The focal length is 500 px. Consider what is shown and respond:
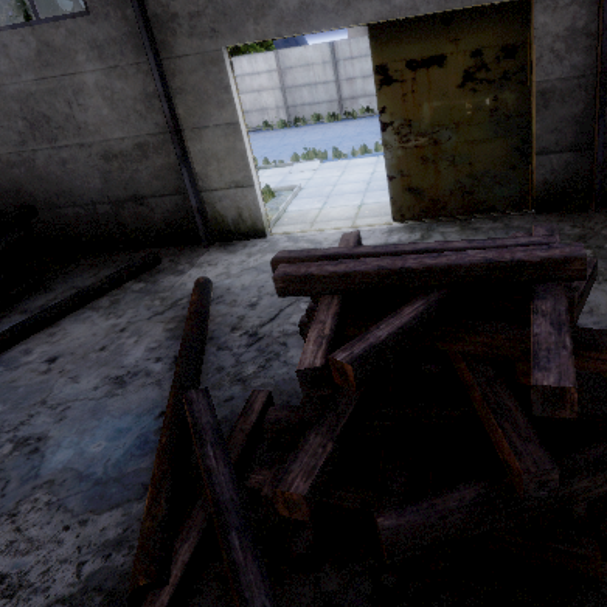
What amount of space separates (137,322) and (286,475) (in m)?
5.84

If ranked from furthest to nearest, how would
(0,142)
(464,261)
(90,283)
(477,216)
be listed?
(0,142)
(90,283)
(477,216)
(464,261)

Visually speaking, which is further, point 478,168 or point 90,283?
point 90,283

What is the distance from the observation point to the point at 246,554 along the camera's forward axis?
13.1 ft

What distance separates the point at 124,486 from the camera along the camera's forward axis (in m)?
5.40

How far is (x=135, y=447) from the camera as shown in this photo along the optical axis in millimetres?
5867

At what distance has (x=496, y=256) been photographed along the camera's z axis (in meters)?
3.90

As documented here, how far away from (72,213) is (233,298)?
5.44 m

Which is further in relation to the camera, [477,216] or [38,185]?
[38,185]

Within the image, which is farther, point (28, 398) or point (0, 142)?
point (0, 142)

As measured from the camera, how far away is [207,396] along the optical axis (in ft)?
17.6

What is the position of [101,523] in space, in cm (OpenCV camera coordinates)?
(-180, 197, 505)

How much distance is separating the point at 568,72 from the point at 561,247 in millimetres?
5998

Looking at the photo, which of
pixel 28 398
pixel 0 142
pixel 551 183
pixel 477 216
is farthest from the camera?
pixel 0 142

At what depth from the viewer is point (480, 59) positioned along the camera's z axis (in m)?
8.25

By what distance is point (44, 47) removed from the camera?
9871 millimetres

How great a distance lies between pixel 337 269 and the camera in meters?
4.41

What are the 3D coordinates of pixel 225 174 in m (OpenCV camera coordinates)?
(-1.57, -2.73, 10.35)

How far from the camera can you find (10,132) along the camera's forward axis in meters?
11.0

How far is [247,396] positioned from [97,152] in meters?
7.29

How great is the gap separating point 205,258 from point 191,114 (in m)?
2.91

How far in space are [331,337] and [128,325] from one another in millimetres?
5520

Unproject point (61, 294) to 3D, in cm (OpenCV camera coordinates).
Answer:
(-463, -27, 1030)
